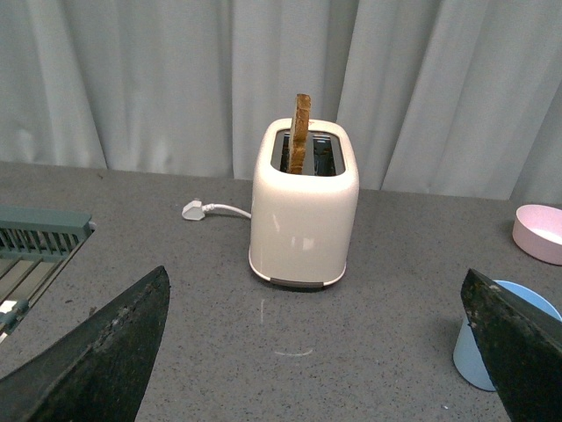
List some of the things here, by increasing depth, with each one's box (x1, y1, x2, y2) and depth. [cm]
- brown bread slice: [288, 94, 311, 174], 39.1 cm
- white toaster: [249, 119, 359, 287], 41.5 cm
- green dish rack: [0, 205, 92, 341], 59.3 cm
- pink bowl: [513, 205, 562, 266], 62.0 cm

